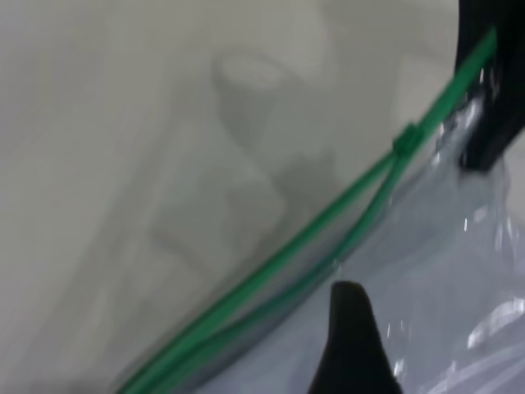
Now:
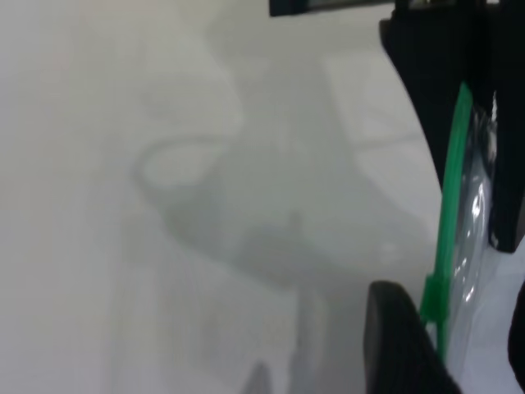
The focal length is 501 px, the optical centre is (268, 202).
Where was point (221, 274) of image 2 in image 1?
[264, 154]
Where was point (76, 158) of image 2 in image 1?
[180, 20]
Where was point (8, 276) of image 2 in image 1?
[98, 82]
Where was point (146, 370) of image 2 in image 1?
[181, 196]
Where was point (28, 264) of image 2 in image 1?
[116, 80]
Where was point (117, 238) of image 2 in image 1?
[192, 93]
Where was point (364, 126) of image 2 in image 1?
[419, 96]
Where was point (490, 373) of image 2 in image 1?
[449, 313]
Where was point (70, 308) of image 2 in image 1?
[138, 126]
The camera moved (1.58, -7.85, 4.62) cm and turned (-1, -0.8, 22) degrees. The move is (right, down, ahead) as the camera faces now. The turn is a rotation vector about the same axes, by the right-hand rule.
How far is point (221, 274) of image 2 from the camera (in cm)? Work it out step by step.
In image 1: (264, 154)
Lens distortion: small
Without the rotation = (264, 154) rotated by (1, 0.8, -22) degrees = (251, 149)
Shift in y = 149 - 274 = -125 px
Pixels from centre = 149 - 202 = -53 px
Depth = (focal length × move down - pixels from centre × move ahead) / shift = (501 × (-7.85) - (-53) × 4.62) / (-125) = (-3932.85 - (-244.86)) / (-125) = -3687.99 / (-125) = 29.5 cm
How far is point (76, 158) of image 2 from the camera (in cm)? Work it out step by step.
In image 1: (180, 20)
Lens distortion: small
Without the rotation = (180, 20) rotated by (1, 0.8, -22) degrees = (123, 56)
Shift in y = 56 - 158 = -102 px
Pixels from centre = 56 - 202 = -146 px
Depth = (focal length × move down - pixels from centre × move ahead) / shift = (501 × (-7.85) - (-146) × 4.62) / (-102) = (-3932.85 - (-674.52)) / (-102) = -3258.33 / (-102) = 31.9 cm
